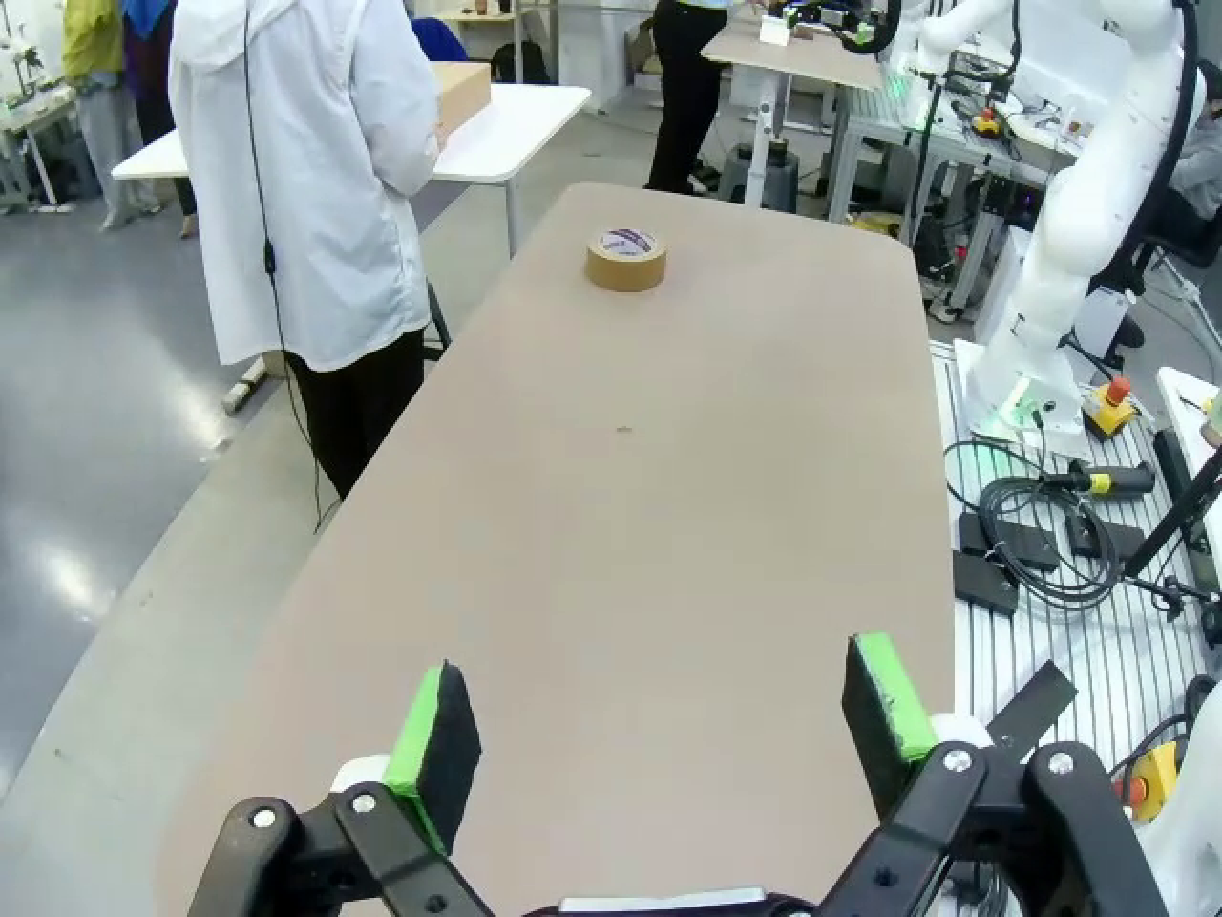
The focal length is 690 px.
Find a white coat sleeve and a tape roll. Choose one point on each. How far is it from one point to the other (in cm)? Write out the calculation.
White coat sleeve: at (392, 86), depth ≈ 80.7 cm
Tape roll: at (625, 258), depth ≈ 88.4 cm
Gap in the image plane ≈ 39.4 cm
Depth gap = 88.4 − 80.7 = 7.7 cm
Total distance = √(gap in the image plane² + depth gap²) = √(39.4² + 7.7²) = 40.1 cm
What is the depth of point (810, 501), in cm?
67.3
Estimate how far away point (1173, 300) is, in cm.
286.6
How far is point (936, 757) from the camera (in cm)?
9.0
